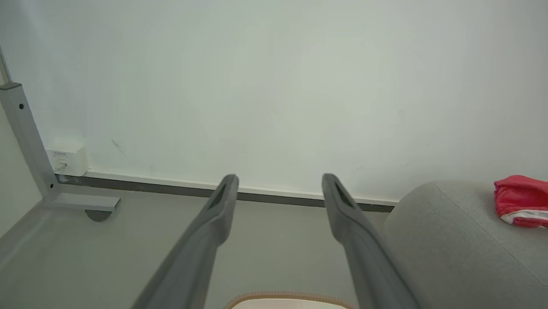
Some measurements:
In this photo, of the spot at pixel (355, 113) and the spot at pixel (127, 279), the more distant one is the spot at pixel (355, 113).
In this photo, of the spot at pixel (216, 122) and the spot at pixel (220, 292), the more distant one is the spot at pixel (216, 122).
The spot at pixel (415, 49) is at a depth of 582 mm.
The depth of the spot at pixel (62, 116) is 581 mm.
